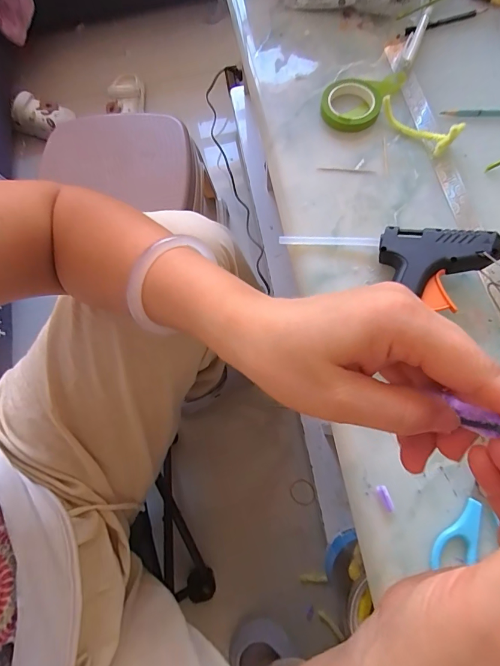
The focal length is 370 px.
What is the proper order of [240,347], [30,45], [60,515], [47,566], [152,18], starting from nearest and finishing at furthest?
[240,347] < [47,566] < [60,515] < [30,45] < [152,18]

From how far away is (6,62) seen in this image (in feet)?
2.827

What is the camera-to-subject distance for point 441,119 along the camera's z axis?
0.374m

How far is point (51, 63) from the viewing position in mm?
946

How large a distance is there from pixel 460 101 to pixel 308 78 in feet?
0.553

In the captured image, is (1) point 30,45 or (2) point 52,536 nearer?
(2) point 52,536

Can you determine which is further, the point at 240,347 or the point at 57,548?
the point at 57,548

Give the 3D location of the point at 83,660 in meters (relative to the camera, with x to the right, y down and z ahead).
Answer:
(-0.150, 0.292, 0.368)

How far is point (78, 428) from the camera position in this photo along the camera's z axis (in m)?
0.380

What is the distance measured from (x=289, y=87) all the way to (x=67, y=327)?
35.9cm

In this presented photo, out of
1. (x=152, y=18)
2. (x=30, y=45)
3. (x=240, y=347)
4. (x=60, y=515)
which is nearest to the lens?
(x=240, y=347)

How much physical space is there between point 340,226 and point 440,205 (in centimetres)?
10.2

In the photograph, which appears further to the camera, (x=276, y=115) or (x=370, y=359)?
(x=276, y=115)

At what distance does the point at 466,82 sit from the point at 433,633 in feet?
1.596

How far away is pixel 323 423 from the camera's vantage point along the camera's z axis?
631mm

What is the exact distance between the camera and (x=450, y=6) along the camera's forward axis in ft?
1.307

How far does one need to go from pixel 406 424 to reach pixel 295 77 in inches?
16.44

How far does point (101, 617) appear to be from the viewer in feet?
1.266

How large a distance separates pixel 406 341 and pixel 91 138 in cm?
63.4

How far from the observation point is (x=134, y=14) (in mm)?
1066

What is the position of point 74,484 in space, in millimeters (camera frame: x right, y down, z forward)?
(-181, 153, 400)

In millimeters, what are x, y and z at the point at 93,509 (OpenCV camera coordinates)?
(-163, 181, 407)

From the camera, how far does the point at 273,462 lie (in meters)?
1.257
